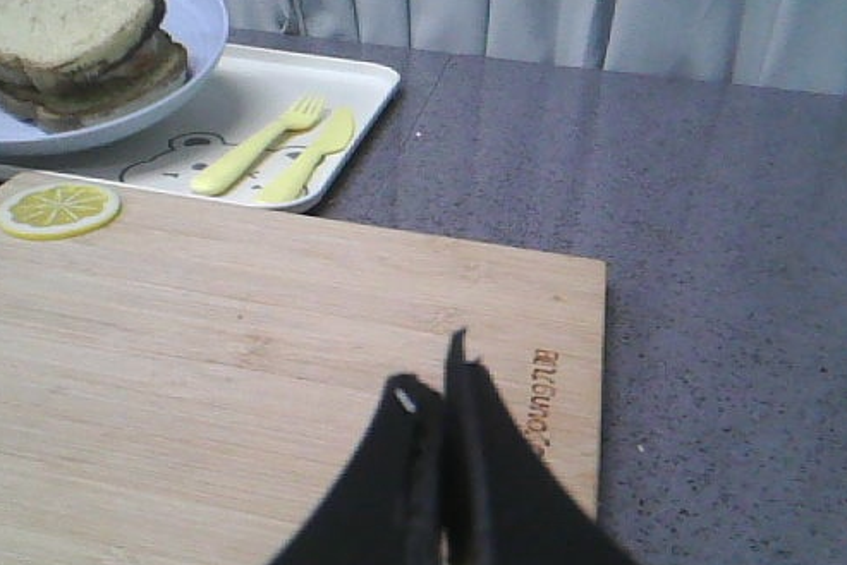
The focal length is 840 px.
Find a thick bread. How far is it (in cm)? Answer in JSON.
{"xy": [157, 69], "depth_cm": 52.6}
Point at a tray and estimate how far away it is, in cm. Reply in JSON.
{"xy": [255, 85], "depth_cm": 66.9}
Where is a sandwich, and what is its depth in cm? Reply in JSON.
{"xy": [54, 26], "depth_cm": 50.5}
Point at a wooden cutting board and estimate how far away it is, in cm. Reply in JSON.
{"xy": [126, 404], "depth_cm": 32.2}
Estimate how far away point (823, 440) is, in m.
0.35
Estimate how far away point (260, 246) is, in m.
0.43
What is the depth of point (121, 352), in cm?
34.9
